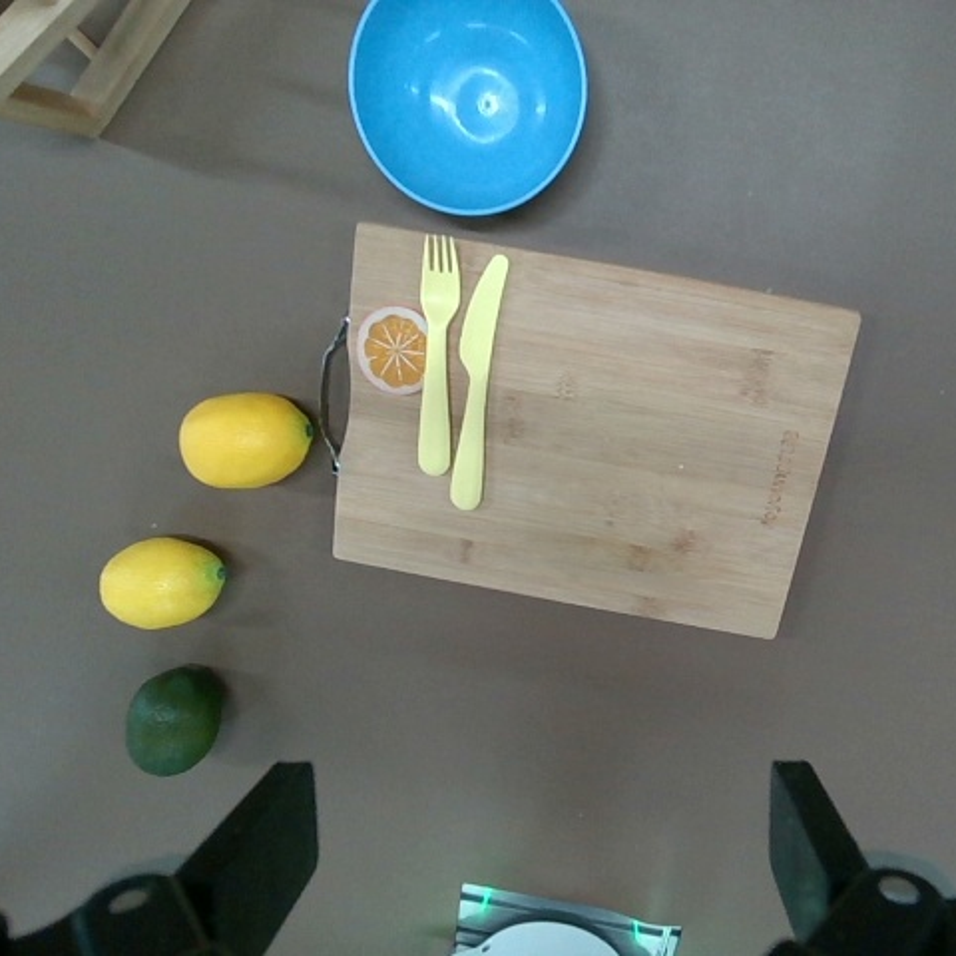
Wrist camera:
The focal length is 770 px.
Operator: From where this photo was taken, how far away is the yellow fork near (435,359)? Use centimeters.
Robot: ~51 cm
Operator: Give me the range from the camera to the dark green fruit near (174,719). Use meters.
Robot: ~0.56 m
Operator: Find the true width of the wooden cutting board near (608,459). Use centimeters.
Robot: ~32 cm
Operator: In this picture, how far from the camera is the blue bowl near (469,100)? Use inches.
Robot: ~18 in
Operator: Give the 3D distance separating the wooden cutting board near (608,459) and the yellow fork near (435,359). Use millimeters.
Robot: ~133 mm
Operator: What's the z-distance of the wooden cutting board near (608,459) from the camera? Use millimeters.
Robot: ~528 mm
